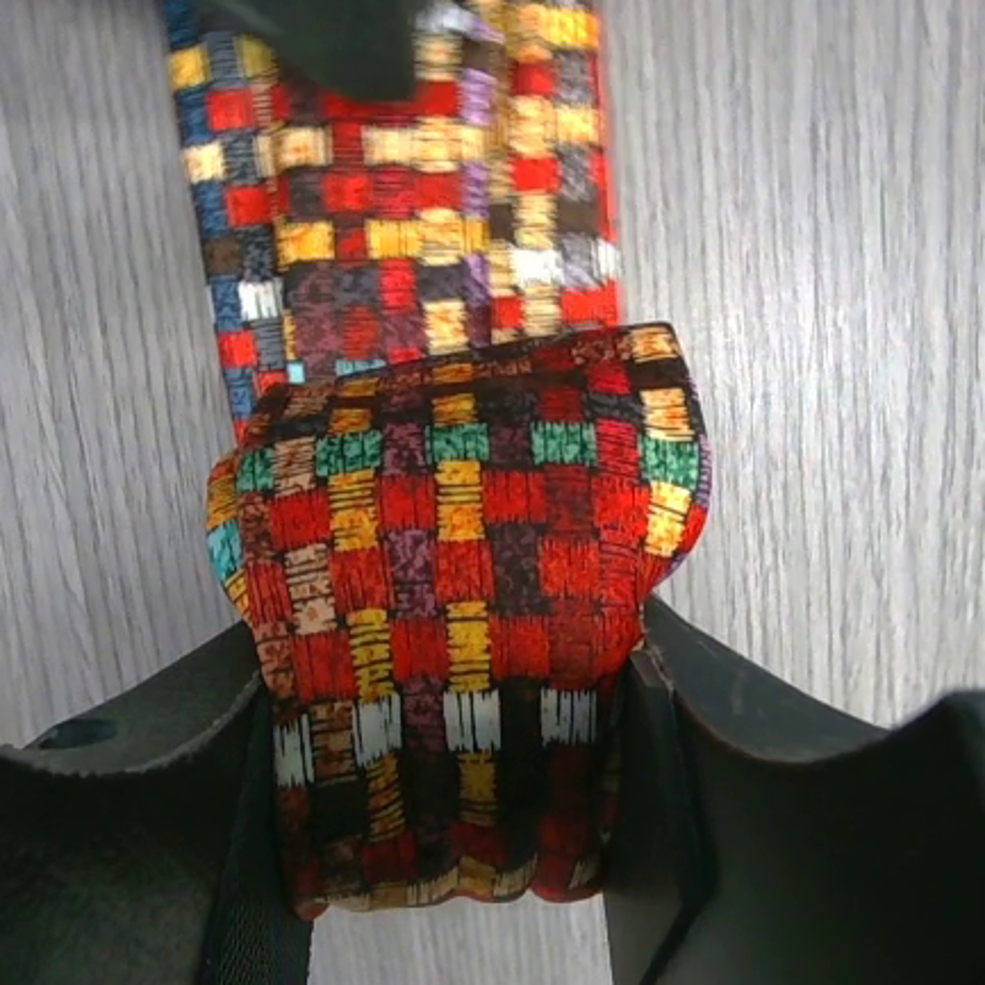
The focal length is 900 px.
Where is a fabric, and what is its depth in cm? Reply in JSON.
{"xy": [447, 531], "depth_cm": 9.5}
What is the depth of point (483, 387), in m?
0.107
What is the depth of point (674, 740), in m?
0.071
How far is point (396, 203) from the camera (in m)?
0.137
